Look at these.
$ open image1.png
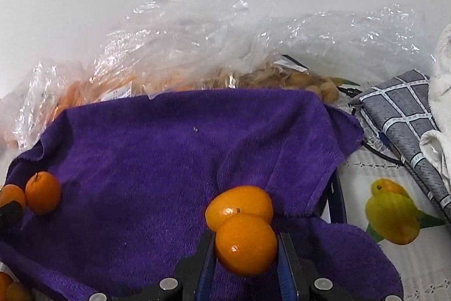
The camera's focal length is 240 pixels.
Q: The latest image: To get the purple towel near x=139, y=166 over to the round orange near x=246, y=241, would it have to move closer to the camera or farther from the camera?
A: closer
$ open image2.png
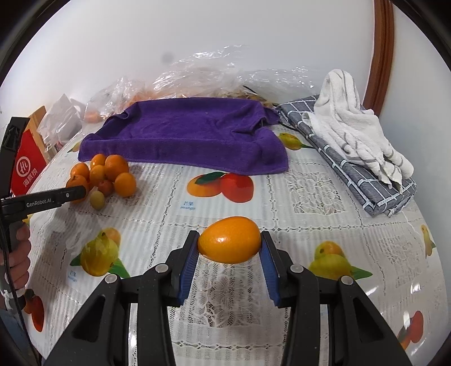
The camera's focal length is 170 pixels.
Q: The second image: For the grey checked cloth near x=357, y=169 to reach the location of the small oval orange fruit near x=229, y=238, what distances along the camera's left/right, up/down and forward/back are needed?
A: left 20.5 cm, down 6.3 cm, back 12.0 cm
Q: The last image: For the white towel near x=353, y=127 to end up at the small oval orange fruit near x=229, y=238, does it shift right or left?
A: left
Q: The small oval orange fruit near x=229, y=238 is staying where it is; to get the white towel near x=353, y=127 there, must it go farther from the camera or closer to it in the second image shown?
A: closer
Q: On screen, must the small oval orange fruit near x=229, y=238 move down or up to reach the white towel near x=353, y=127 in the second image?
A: up
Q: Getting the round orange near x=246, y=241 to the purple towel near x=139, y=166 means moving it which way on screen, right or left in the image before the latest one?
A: left
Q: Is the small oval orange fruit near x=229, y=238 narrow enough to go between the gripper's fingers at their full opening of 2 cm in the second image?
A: nope
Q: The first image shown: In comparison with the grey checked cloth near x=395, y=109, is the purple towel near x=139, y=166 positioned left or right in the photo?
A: left
